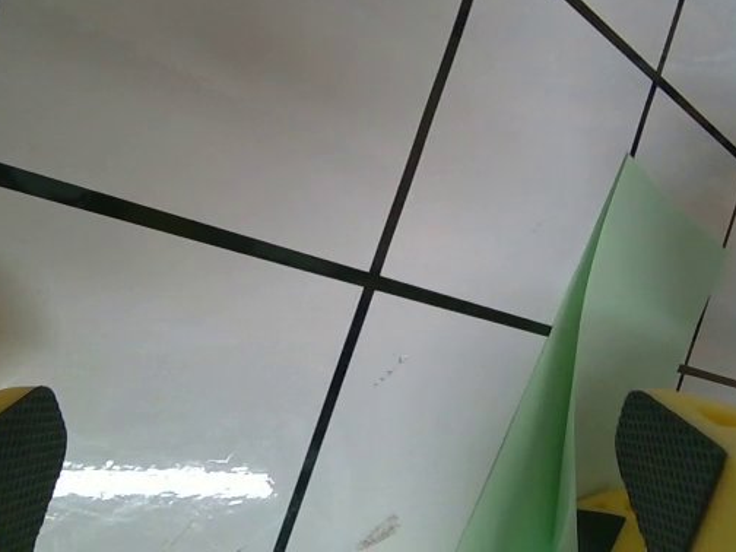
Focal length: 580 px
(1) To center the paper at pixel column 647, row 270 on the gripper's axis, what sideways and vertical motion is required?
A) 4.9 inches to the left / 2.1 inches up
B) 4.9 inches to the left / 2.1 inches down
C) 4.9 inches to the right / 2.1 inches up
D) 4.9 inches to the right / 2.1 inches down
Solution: D
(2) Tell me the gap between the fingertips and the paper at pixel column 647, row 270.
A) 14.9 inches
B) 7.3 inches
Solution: B
